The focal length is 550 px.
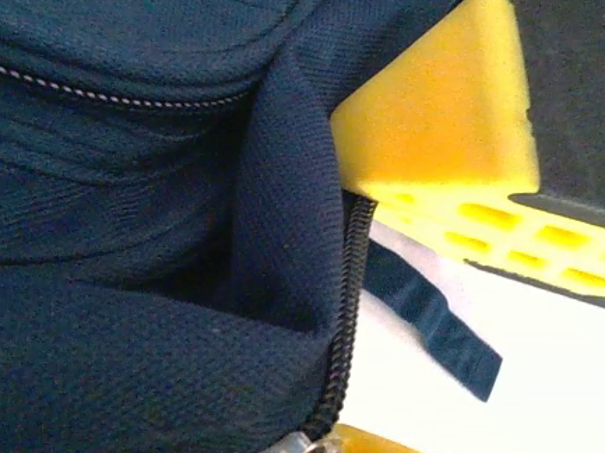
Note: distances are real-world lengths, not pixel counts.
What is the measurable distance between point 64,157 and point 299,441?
78 mm

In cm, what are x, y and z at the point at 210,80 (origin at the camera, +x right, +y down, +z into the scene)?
(-2.0, -3.1, 11.9)

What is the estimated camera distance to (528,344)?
11.23 inches

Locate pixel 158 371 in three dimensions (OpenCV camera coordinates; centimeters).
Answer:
(-1.8, 1.8, 6.7)

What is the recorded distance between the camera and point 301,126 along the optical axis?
102 mm

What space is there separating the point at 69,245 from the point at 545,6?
9.8cm

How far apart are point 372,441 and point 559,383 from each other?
25.6 cm

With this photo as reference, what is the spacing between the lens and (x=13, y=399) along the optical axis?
6.4 cm

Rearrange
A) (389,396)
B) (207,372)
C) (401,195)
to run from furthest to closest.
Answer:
(389,396) > (401,195) > (207,372)

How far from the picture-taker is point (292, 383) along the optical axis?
0.243 ft

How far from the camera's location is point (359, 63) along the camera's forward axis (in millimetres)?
121

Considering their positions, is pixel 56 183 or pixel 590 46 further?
pixel 56 183

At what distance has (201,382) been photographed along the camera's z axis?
6.8 centimetres

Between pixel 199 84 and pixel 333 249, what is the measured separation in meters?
0.052

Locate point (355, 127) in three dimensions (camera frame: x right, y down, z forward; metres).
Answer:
(0.010, -0.018, 0.103)

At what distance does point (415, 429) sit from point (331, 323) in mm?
175

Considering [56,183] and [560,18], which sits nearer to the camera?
[560,18]

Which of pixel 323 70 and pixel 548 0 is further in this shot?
pixel 323 70

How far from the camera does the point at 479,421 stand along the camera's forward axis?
0.257m

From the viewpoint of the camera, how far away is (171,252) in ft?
0.421

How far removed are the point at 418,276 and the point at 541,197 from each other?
6.72 inches

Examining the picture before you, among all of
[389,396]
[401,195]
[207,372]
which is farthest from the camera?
[389,396]

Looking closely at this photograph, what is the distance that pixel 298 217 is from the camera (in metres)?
0.093
